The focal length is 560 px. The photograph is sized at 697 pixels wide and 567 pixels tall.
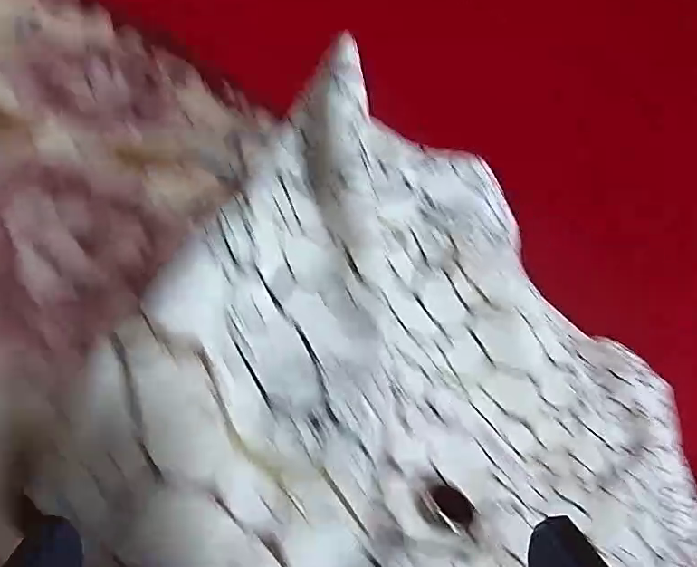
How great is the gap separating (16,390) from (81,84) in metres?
0.231

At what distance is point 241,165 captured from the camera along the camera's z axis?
13.83 inches

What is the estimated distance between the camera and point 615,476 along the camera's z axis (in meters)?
0.280

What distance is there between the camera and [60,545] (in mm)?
90

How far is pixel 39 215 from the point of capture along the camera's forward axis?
23.0 centimetres

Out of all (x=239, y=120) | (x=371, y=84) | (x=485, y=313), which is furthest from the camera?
(x=371, y=84)

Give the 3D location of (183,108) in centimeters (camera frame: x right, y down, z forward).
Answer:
(-11.3, -12.7, 36.9)

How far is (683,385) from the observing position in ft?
1.898

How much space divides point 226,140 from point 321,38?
207 millimetres

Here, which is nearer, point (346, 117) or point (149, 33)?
point (346, 117)

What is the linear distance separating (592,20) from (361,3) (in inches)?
10.44

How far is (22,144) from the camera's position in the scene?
0.253 meters

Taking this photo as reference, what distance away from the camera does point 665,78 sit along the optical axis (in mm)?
558

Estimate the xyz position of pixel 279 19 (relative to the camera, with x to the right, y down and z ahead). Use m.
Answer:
(-0.061, -0.260, 0.500)

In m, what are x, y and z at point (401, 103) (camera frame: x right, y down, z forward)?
(0.053, -0.174, 0.519)

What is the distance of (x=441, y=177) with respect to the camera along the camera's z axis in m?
0.345

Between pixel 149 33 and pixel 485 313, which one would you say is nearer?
pixel 485 313

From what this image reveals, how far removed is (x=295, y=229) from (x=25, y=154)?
0.149 metres

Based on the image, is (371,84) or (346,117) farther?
(371,84)

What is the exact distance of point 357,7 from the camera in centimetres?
51.4

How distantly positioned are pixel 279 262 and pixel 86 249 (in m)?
0.089

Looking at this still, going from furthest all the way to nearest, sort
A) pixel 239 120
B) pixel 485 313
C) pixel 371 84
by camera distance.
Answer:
pixel 371 84, pixel 239 120, pixel 485 313

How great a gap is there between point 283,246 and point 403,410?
0.280ft
